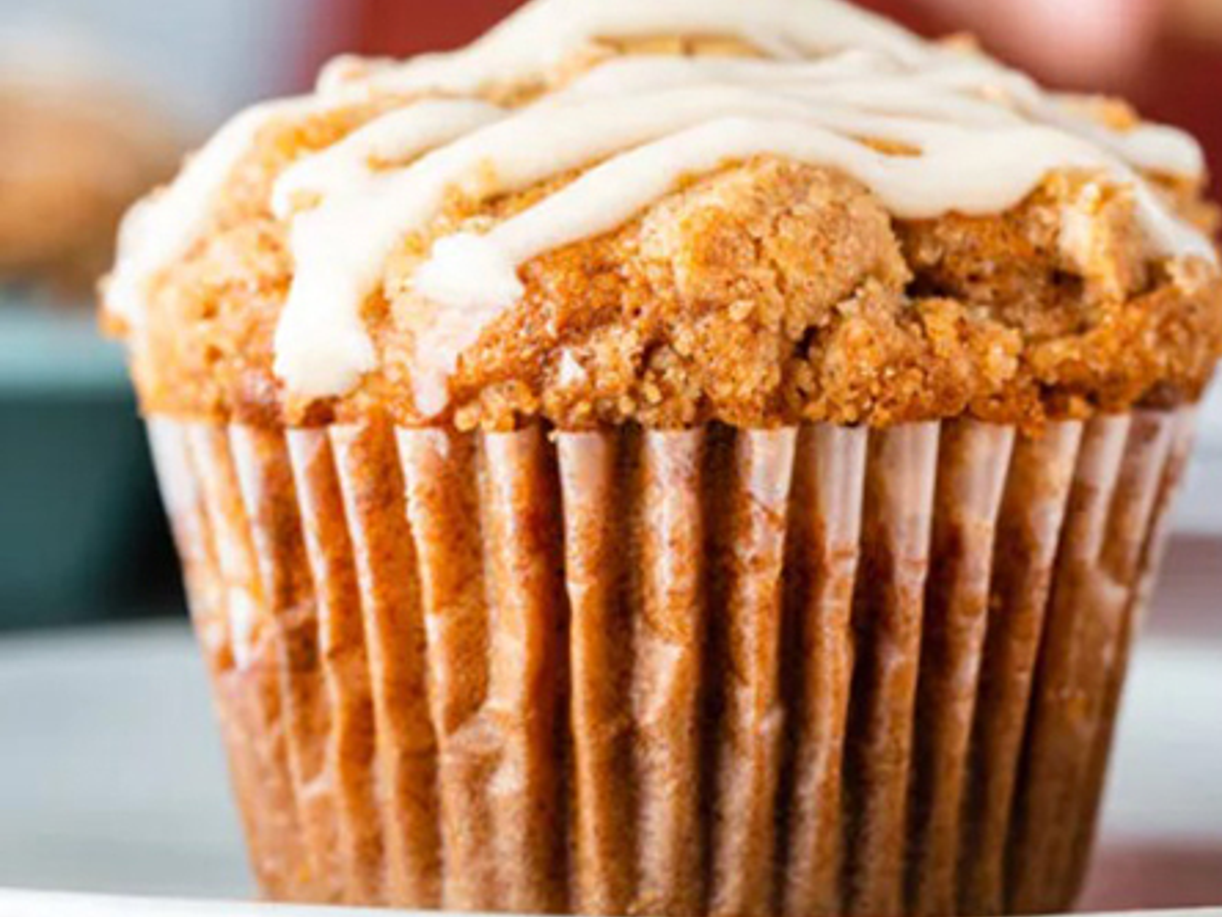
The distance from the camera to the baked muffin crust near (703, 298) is 202 millimeters.
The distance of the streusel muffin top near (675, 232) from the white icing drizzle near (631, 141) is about 8 millimeters.
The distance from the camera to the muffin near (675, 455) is 205 millimeters.
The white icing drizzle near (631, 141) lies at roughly 208 millimeters from the camera.
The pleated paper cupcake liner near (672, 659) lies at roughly 210 millimeters from the camera.
